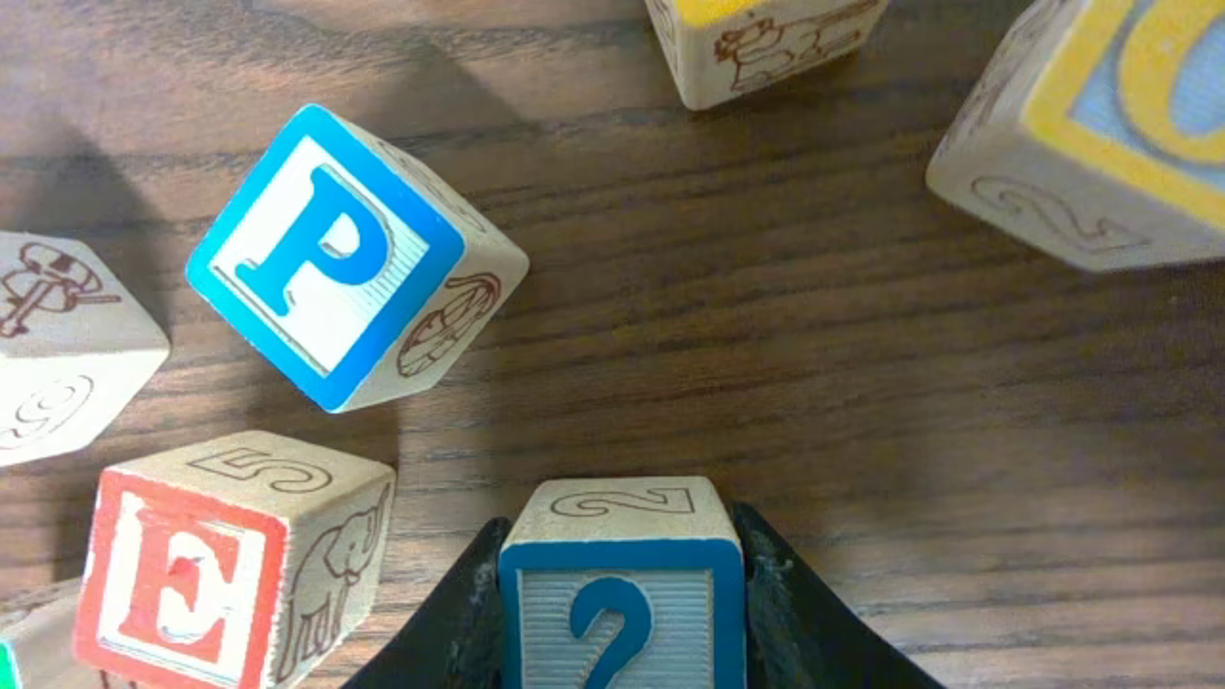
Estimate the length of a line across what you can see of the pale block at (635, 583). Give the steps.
Real size ≈ 3.0 cm
Edge pixels: (500, 587), (743, 580)
Apparent size = √((743 − 500)² + (587 − 580)²) = 243 px
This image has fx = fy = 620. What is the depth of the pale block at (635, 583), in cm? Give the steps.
Distance from the camera = focal length × real size / apparent size = 620 × 3.0 / 243 = 7.7 cm
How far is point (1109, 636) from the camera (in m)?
0.095
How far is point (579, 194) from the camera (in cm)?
10.6
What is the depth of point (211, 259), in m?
0.082
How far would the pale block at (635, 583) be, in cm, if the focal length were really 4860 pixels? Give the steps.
Distance from the camera = focal length × real size / apparent size = 4860 × 3.0 / 243 = 60.0 cm
